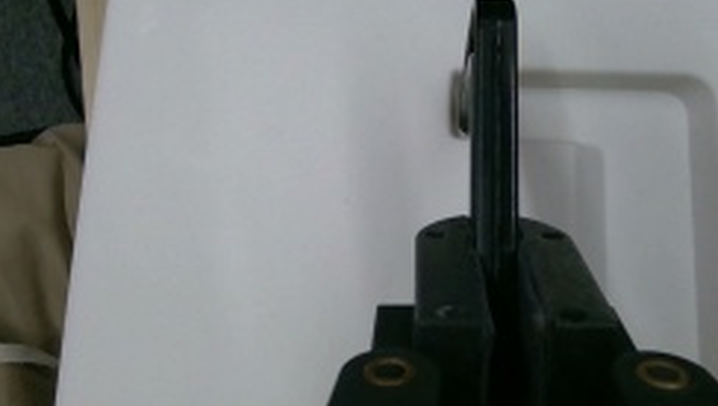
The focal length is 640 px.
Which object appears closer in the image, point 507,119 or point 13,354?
point 507,119

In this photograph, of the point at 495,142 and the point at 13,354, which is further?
the point at 13,354

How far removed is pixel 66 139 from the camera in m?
0.48

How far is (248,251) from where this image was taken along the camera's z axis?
186 millimetres

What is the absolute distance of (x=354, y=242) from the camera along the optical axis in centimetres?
18.4

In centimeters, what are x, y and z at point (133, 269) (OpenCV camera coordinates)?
(-6.4, 1.9, 18.9)

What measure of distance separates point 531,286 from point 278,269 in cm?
11.1

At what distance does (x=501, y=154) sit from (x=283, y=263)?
9.5 centimetres

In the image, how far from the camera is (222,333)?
0.18 meters

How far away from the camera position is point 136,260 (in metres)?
0.19

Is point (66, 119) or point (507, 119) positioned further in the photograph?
point (66, 119)

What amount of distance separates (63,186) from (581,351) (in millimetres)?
443

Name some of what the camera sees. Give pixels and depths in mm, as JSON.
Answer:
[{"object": "lid", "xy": [242, 163], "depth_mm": 191}, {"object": "handle", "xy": [495, 119], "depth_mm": 106}]

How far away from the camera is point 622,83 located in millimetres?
188

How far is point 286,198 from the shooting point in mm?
188

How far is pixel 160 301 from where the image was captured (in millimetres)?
187

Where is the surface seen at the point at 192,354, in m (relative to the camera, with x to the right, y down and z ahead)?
(-0.046, 0.042, 0.183)

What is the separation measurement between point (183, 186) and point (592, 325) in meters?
0.14
